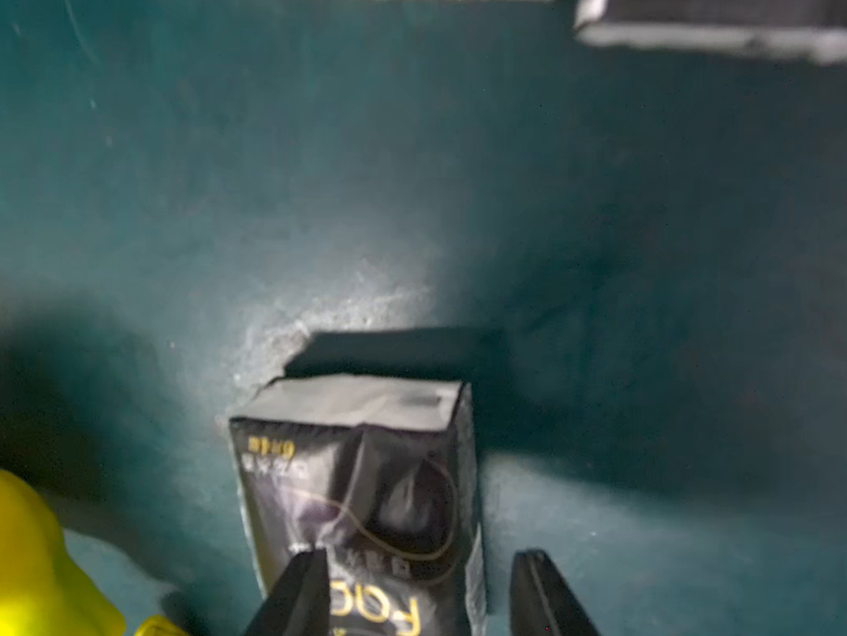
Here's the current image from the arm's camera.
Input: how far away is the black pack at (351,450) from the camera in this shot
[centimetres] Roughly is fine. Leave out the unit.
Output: 10
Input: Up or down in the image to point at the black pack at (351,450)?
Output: up
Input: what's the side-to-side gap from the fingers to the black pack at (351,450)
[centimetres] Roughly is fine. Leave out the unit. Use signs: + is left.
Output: 1
